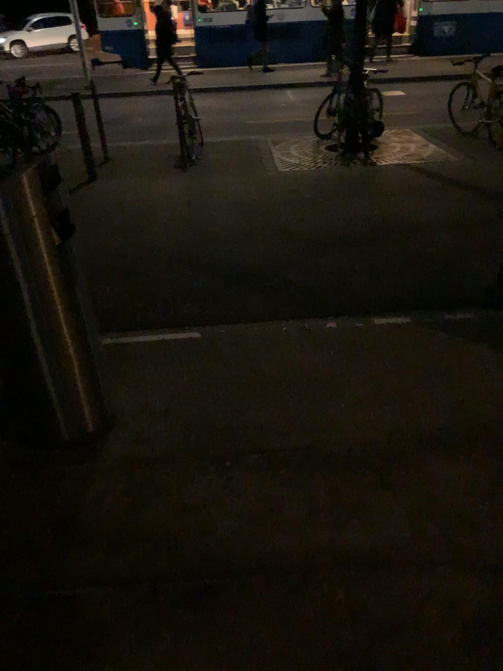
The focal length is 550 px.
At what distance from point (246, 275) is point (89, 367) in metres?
1.92

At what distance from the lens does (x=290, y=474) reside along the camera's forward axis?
75.9 inches

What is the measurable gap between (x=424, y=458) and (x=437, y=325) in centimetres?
100

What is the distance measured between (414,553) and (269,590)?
439 mm

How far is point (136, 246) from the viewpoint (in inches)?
173

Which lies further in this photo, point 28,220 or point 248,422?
point 248,422

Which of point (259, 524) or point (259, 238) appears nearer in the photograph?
point (259, 524)

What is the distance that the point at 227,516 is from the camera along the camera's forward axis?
1784 millimetres

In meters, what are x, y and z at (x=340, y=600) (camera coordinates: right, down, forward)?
(0.25, 0.74, 1.52)

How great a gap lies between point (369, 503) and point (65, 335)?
1.17 metres

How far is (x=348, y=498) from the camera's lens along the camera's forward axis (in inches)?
71.7

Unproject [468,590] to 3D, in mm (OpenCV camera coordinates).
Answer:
(599, 717, 1520)

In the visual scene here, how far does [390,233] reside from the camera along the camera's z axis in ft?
14.4

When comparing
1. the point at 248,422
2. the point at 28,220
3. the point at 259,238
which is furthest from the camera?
the point at 259,238

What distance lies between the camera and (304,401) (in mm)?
2281

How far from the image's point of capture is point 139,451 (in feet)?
6.82

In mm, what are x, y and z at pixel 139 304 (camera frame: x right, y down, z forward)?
(-708, -153, 3518)

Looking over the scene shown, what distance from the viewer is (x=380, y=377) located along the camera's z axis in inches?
94.3

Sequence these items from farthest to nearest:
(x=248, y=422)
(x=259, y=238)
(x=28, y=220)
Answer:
(x=259, y=238), (x=248, y=422), (x=28, y=220)

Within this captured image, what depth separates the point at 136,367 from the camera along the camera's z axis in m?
2.59

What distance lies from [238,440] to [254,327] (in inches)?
33.7

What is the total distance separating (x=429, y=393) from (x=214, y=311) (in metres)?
1.49
